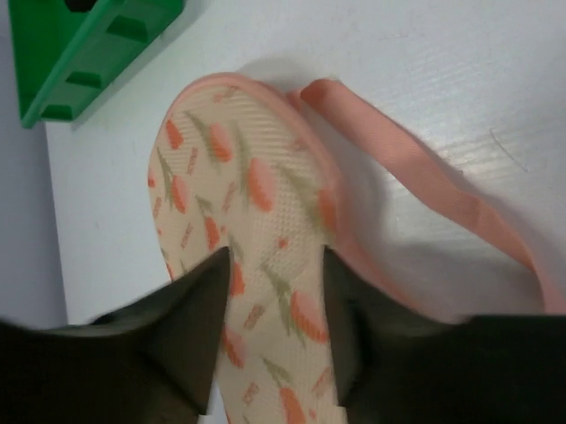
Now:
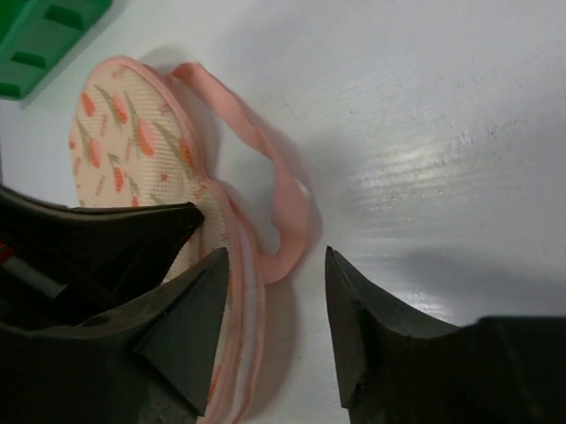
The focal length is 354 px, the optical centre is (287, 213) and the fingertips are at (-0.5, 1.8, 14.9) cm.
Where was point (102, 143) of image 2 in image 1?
[189, 184]
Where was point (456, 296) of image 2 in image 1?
out of view
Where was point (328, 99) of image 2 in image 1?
out of view
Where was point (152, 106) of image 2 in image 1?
[279, 142]
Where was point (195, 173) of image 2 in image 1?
[337, 240]
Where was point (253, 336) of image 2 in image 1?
out of view
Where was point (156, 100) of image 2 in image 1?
[285, 135]
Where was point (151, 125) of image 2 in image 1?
[272, 169]
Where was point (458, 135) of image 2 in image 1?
out of view
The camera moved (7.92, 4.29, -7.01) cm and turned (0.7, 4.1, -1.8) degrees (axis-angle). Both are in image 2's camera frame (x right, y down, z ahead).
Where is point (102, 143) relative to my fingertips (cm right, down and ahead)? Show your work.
In image 1: (189, 184)
Lens distortion: small
With the camera's turn undone = (189, 184) rotated by (-0.7, -4.1, 1.8) degrees = (162, 184)
Parallax in x = 162 - 102 = 60 px
Pixels from centre = 162 - 287 = -125 px
Depth = (focal length * move right - pixels from centre * move ahead) / parallax = (354 * 7.92 - (-125) * (-7.01)) / 60 = (2803.68 - 876.25) / 60 = 1927.43 / 60 = 32.1 cm
Right of the camera: about -17.0 cm
Down from the camera: about -6.4 cm
Offset = (right, down, depth) - fingertips = (-17.0, -6.4, 32.1) - (-0.5, 1.8, 14.9) = (-16.5, -8.2, 17.2) cm
Is that point where the fingertips would close? no
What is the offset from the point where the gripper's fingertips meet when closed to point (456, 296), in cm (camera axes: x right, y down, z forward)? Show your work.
In image 1: out of view, so can't triangulate
Depth: about 15.7 cm
Right of the camera = (x - centre x) * depth / focal length = (456 - 287) * 15.7 / 354 = 7.5 cm
Down from the camera = (y - centre y) * depth / focal length = (296 - 213) * 15.7 / 354 = 3.7 cm
Offset = (right, down, depth) - fingertips = (7.5, 3.7, 15.7) - (-0.5, 1.8, 14.9) = (8.0, 1.9, 0.8) cm
Is that point where the fingertips would close? no
